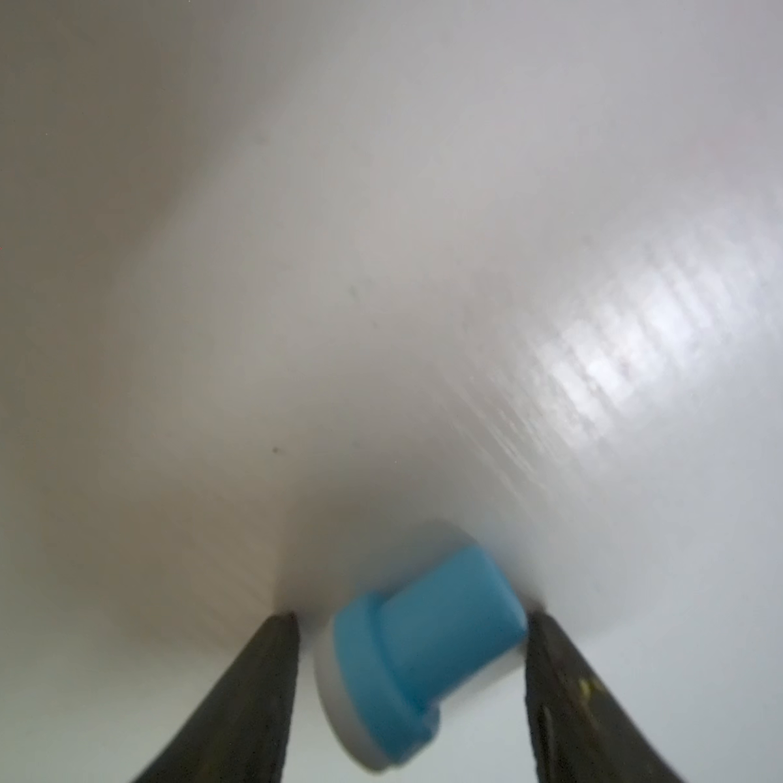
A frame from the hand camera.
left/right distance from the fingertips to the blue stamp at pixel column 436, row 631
Right 5 mm.
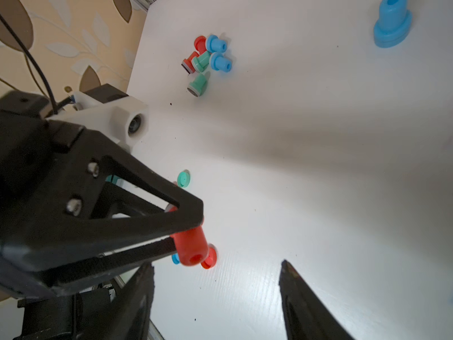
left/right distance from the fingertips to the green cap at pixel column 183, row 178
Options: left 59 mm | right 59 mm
left 59 mm
